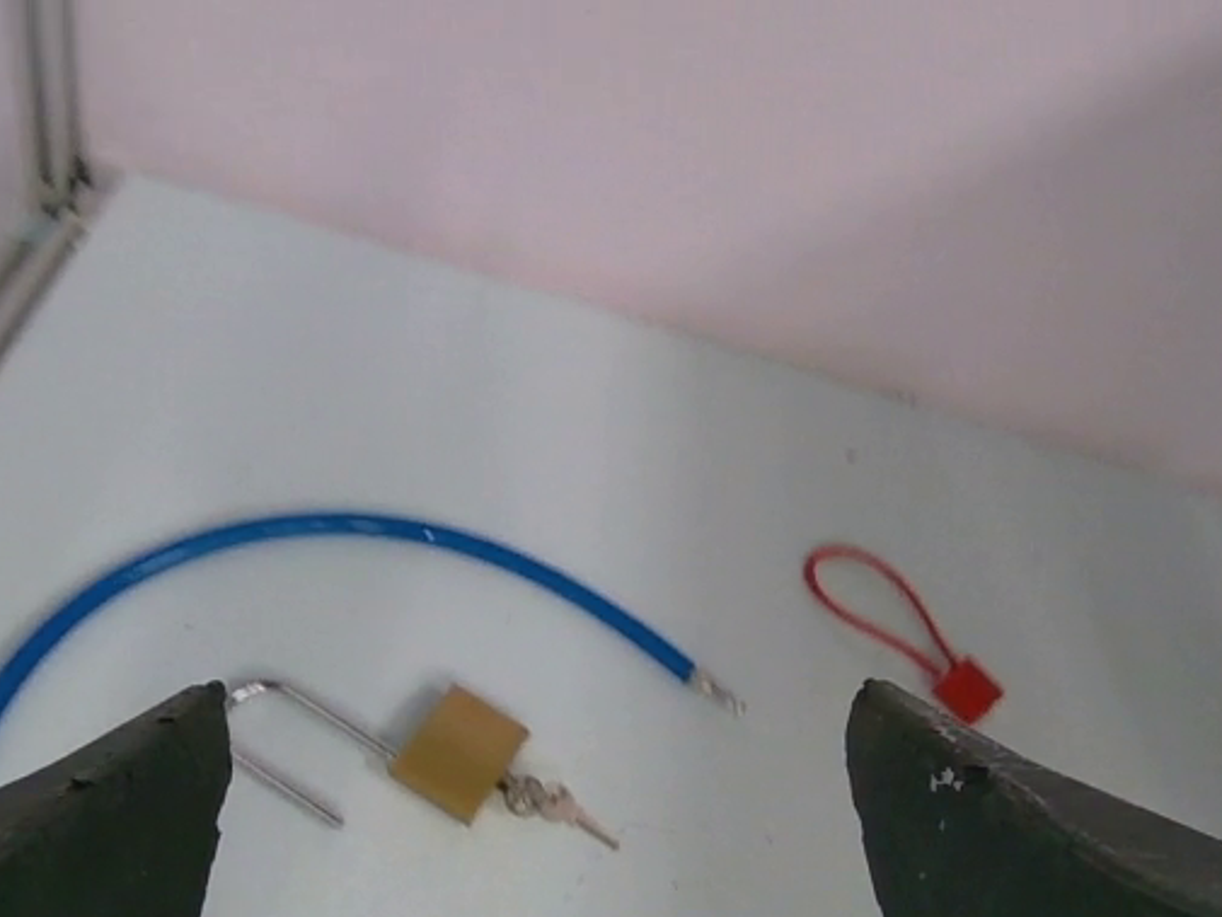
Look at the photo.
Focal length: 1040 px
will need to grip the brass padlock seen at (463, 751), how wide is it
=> About 45mm
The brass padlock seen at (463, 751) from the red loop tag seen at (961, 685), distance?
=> About 298mm
